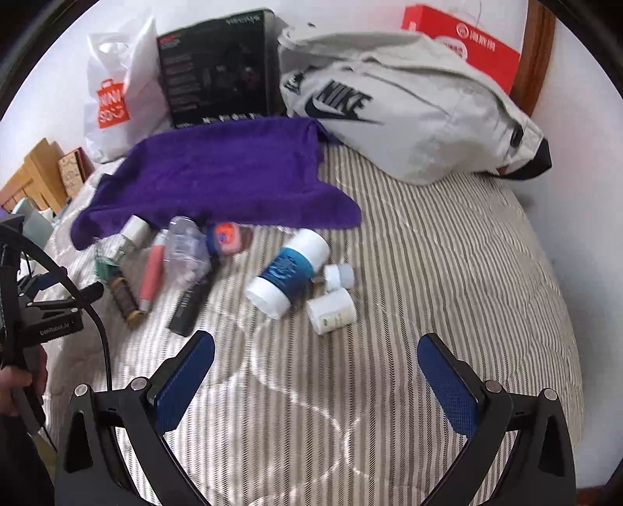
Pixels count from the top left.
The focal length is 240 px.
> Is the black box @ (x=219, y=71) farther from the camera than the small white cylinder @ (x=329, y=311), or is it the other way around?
the black box
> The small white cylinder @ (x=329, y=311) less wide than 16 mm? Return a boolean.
false
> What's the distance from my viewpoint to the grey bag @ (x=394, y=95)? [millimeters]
approx. 228 mm
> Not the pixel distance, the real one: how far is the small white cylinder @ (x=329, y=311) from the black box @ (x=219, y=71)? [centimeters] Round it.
approx. 44 cm
